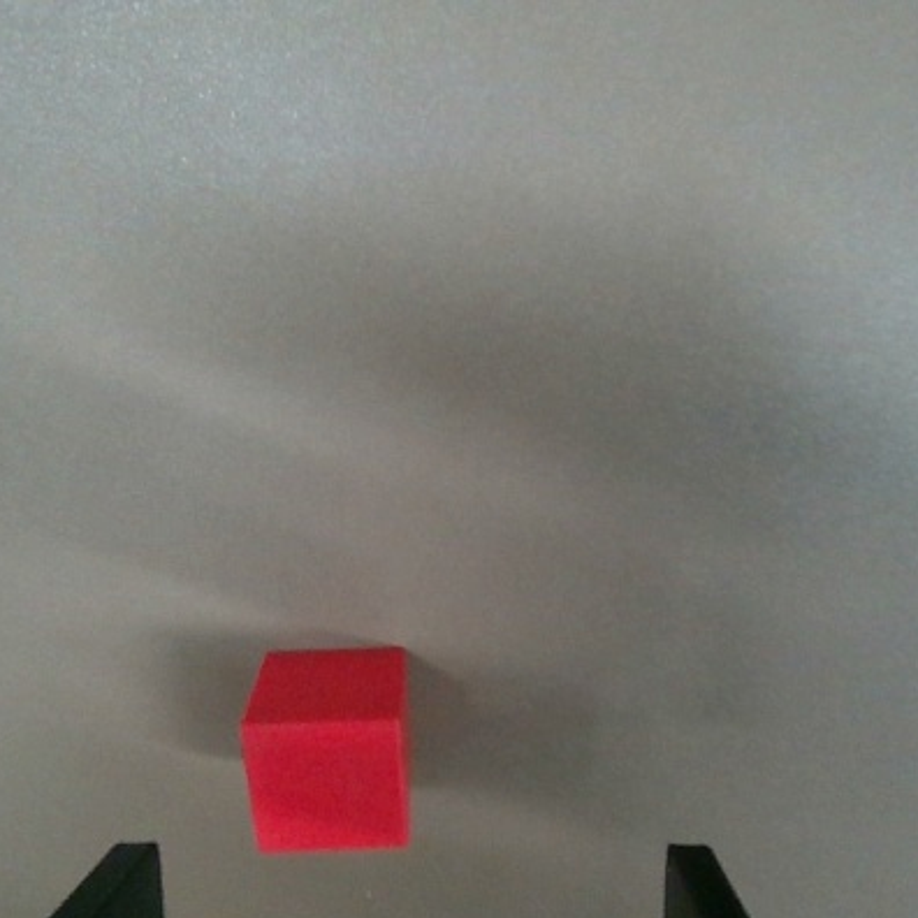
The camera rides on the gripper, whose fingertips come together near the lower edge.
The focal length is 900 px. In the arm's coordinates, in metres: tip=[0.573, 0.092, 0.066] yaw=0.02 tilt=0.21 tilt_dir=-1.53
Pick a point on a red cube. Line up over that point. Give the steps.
Red cube: pixel (328, 752)
Where the gripper would land: (428, 722)
Error right in the image ≈ -0.020 m
Error up in the image ≈ 0.011 m, ignoring height (the point only appears below the landing spot because of the viewpoint)
Image right, in the arm's axes = (cos(yaw), sin(yaw)) = (cos(0.02), sin(0.02)) = (1.000, 0.020)
Image up, in the arm's axes = (-sin(yaw), cos(yaw)) = (-0.020, 1.000)
Move = error right · image right + error up · image up = -0.020 · (1.000, 0.020) + 0.011 · (-0.020, 1.000) = (-0.020, 0.011) m
Goal = tip + move = (0.573, 0.092) + (-0.020, 0.011) = (0.553, 0.103) m
Distance to move = √((-0.020)² + 0.011²) = 0.023 m
Lined up before moving (within 0.02 m)? 0.023 ≥ 0.02, so no
